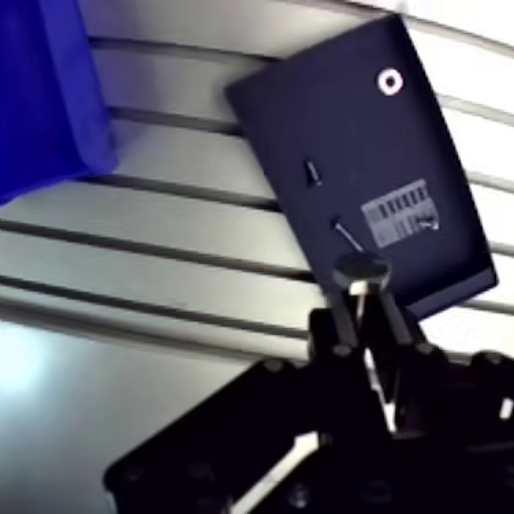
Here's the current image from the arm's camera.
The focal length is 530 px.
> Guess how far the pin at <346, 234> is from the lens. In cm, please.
I'd say 37.4 cm.
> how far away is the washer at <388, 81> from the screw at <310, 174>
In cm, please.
Straight line: 8.5 cm.
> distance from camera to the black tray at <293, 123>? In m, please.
0.350 m, roughly.
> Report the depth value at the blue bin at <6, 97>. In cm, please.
Close to 34.7 cm.
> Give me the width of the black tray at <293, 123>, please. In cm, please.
Roughly 12.9 cm.
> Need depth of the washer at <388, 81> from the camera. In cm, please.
33.9 cm from the camera.
